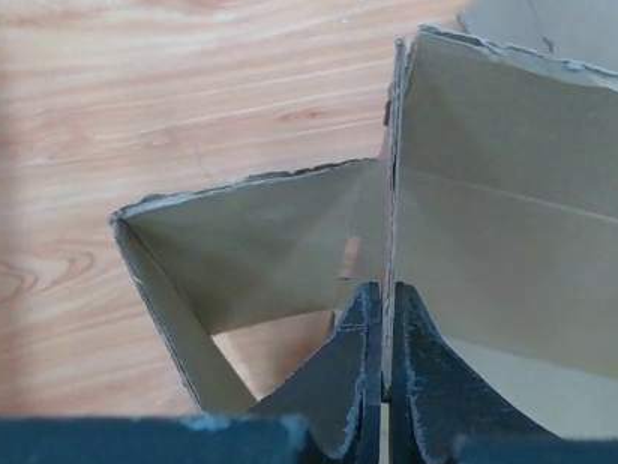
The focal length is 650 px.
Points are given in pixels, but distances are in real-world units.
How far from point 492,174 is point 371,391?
0.08 meters

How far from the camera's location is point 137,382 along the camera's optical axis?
34.6 cm

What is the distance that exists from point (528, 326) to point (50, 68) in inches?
11.94

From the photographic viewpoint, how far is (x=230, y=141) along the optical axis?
1.246ft

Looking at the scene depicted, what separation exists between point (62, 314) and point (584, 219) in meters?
0.28

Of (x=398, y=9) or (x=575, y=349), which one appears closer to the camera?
(x=575, y=349)

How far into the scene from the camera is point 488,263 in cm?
21.1

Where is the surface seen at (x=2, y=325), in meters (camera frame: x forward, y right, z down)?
(0.355, -0.156, 0.048)

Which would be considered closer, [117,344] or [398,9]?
[117,344]

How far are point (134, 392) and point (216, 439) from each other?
33.0 centimetres

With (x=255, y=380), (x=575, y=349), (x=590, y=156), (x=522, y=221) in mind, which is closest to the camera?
(x=590, y=156)

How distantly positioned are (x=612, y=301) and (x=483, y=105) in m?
0.12

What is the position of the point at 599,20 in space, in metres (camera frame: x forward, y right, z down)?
(0.400, 0.189, -0.138)

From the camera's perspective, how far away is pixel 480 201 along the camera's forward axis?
16.8 centimetres

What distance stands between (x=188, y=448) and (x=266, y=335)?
32.0cm

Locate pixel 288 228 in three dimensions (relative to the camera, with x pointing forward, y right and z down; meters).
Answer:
(0.204, -0.006, -0.001)

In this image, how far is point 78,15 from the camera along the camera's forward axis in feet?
1.32

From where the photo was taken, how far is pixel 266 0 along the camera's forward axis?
15.92 inches

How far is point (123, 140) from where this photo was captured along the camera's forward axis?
0.38 m

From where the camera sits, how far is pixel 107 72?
1.286ft

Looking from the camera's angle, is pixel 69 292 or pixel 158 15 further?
pixel 158 15

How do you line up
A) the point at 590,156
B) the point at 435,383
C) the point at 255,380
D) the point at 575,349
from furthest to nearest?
the point at 255,380
the point at 575,349
the point at 590,156
the point at 435,383

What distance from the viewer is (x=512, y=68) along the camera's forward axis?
4.56 inches
